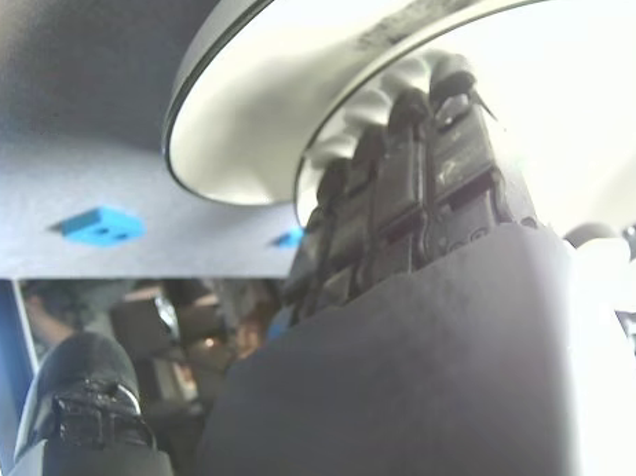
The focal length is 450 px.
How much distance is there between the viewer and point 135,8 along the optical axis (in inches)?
4.52

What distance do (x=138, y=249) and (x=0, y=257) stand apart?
3.59 inches

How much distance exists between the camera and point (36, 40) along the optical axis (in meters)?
0.112

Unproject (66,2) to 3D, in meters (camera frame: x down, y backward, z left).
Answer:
(-0.056, -0.105, 0.059)

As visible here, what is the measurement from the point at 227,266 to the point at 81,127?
356 millimetres

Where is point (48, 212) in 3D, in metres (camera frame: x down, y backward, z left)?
(-0.012, -0.209, 0.126)

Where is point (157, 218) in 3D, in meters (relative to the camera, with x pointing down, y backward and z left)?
(-0.012, -0.271, 0.097)

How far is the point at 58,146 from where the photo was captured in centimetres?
16.1

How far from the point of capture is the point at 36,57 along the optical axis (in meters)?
0.117

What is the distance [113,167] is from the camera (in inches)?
7.53

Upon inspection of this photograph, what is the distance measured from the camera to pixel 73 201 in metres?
0.209

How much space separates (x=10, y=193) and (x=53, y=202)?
0.023 meters

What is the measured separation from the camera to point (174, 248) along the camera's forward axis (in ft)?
1.160

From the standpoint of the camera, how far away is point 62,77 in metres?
0.128

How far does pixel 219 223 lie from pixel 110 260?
8.0 centimetres

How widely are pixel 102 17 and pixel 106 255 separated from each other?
0.730 ft

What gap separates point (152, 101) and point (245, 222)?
0.680 feet

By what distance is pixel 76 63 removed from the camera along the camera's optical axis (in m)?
0.125
